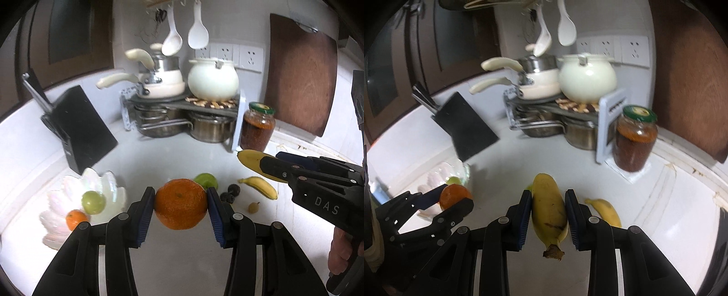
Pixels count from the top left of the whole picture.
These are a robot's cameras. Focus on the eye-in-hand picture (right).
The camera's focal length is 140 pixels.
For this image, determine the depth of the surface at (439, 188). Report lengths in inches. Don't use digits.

five inches

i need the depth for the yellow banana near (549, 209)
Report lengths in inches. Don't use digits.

four inches

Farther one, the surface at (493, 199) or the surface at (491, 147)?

the surface at (491, 147)

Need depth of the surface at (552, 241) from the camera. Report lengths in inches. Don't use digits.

three inches

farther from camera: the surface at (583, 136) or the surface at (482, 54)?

the surface at (482, 54)

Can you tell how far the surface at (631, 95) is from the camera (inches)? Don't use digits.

thirteen inches

